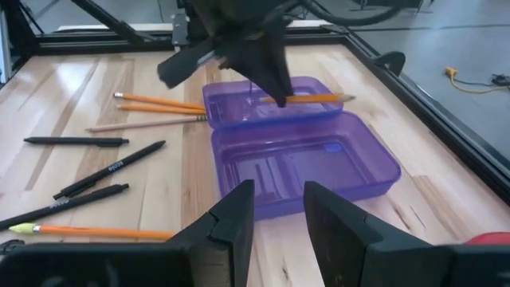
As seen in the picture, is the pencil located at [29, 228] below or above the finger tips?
below
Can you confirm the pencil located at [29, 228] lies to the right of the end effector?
no
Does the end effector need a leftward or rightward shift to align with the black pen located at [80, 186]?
left
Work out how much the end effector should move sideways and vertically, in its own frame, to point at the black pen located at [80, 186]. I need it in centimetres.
left by 22.5 centimetres / down by 10.0 centimetres
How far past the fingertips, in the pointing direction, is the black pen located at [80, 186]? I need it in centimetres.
17.8 centimetres
